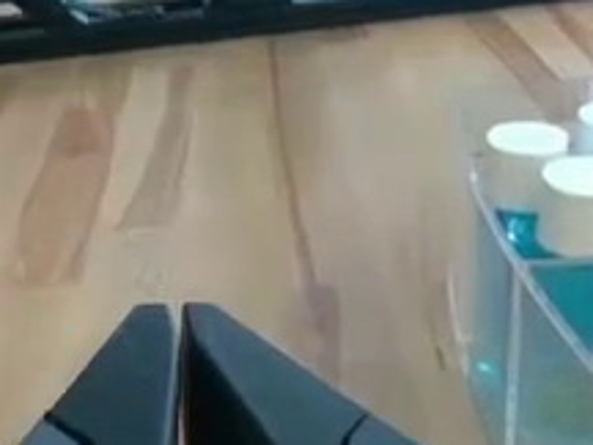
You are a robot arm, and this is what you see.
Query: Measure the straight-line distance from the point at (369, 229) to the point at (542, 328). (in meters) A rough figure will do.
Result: Around 0.17 meters.
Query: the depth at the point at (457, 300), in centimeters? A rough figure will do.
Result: Roughly 38 centimeters from the viewpoint.
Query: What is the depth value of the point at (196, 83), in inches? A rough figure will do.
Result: It's roughly 24 inches from the lens.
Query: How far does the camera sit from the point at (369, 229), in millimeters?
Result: It's roughly 432 millimeters from the lens.
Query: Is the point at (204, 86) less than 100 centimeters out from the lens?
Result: yes
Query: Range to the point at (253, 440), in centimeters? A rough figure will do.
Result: About 8 centimeters.
